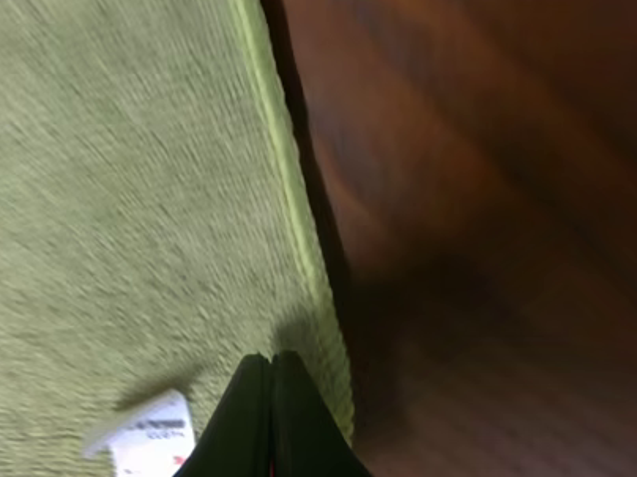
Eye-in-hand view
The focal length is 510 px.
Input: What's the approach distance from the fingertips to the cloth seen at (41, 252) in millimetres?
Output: 22
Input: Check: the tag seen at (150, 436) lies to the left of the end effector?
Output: yes
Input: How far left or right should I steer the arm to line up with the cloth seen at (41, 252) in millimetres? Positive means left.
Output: 47
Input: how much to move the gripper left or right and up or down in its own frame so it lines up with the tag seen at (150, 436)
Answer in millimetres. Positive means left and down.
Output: (26, 27)
